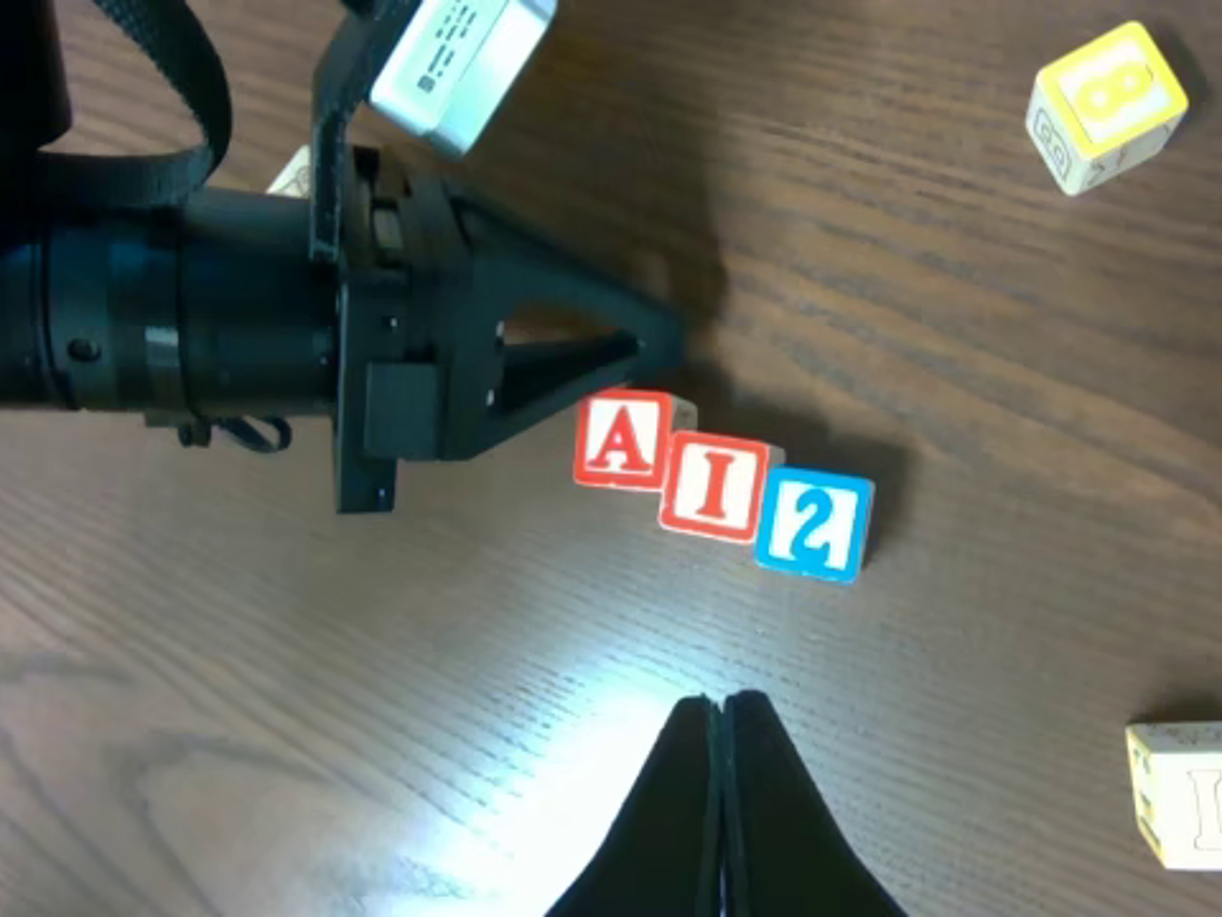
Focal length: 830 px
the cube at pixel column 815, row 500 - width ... 3 cm.
